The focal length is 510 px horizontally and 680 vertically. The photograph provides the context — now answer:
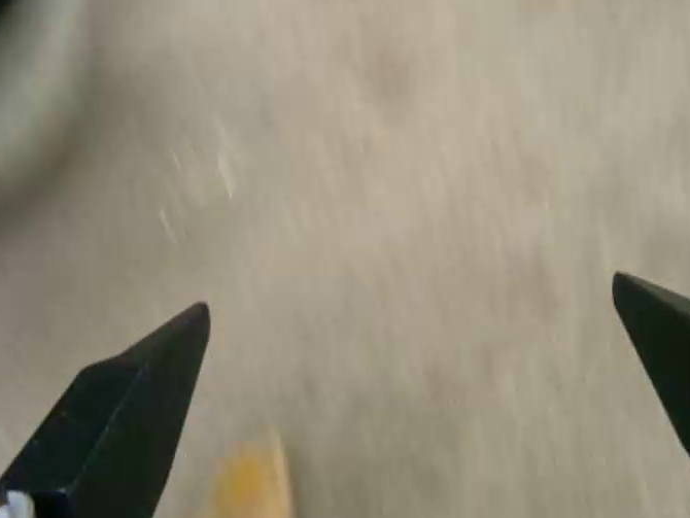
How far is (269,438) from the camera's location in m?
0.34

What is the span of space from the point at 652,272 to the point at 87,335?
16.08 inches

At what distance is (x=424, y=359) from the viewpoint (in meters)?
0.34

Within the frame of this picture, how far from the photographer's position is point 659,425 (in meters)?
0.33

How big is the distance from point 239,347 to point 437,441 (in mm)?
144

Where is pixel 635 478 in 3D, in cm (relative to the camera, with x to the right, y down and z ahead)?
(18.6, 10.5, 31.5)

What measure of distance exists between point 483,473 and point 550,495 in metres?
0.04

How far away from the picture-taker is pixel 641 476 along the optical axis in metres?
0.32

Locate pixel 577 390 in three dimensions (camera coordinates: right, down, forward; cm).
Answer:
(15.6, 6.6, 33.3)

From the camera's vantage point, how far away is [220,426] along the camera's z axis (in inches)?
13.51

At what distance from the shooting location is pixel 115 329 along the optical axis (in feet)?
1.22

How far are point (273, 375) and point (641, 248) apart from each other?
0.27 m

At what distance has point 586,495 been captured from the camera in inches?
12.31

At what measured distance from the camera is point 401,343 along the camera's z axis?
350mm

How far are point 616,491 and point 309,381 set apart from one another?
205 millimetres

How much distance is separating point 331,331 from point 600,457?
0.19 metres

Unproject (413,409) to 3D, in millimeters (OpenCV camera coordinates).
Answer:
(46, 75, 336)

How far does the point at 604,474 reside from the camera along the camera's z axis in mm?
317
